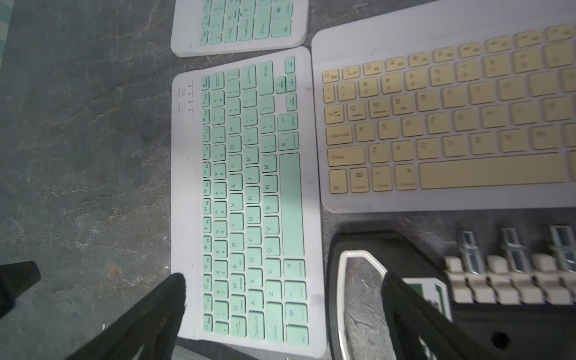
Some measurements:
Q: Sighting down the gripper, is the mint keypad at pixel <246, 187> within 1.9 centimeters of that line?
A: Nope.
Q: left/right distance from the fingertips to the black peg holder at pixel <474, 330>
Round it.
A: Right by 13 centimeters.
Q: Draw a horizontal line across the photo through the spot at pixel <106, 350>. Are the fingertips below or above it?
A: Above.
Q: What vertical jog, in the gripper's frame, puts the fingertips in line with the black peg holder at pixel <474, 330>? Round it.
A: Down by 6 centimeters.
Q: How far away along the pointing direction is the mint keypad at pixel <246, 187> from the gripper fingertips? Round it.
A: 11 centimeters.
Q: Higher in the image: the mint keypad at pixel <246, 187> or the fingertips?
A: The mint keypad at pixel <246, 187>.
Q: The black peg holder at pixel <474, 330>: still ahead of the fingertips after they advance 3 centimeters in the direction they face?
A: Nope.
